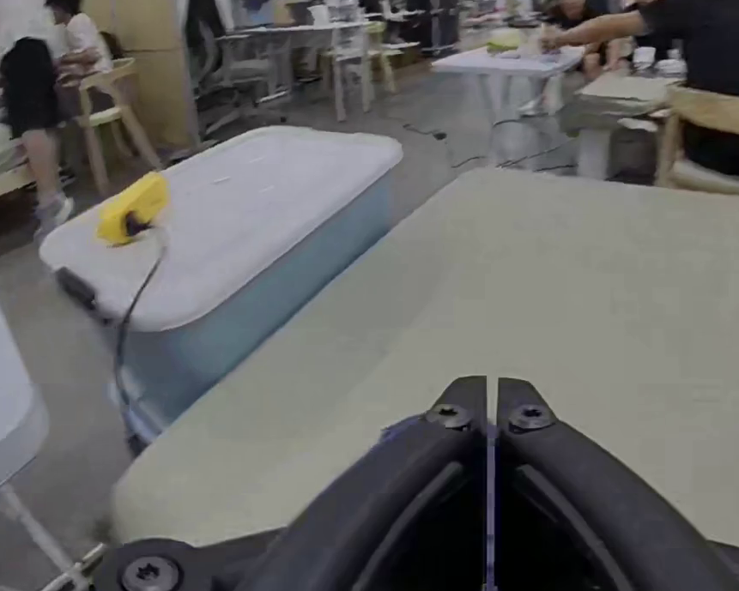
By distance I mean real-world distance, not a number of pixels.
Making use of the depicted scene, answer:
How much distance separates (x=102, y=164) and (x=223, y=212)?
230.8cm

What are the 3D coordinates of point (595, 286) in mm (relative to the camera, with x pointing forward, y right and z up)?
(735, 360, 3)

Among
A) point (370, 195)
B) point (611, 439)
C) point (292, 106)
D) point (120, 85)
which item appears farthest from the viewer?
point (292, 106)

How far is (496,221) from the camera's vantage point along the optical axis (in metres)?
0.957

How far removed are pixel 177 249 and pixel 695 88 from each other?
1.352 m

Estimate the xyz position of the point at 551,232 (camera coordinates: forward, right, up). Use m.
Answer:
(0.891, 0.348, 0.115)

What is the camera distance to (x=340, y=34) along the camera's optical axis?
334.7 centimetres

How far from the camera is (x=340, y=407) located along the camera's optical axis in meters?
0.609

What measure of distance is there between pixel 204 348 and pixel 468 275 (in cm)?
43.5

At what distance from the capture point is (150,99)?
298.5 cm

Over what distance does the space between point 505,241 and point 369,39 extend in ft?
12.519

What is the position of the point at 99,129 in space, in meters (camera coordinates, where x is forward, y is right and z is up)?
(2.751, -1.768, 0.900)

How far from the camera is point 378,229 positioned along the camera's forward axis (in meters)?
0.941

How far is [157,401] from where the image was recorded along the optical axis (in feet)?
2.254

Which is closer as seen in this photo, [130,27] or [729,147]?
[729,147]

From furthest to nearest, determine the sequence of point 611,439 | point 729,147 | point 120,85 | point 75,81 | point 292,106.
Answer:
point 292,106 > point 120,85 > point 75,81 > point 729,147 > point 611,439

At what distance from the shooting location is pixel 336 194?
2.475 feet

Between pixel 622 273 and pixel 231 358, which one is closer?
pixel 231 358

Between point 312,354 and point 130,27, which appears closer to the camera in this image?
point 312,354

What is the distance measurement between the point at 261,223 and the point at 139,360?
0.855 feet

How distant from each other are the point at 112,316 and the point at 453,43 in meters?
7.220

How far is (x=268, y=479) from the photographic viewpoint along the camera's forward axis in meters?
0.530

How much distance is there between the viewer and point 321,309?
776 mm
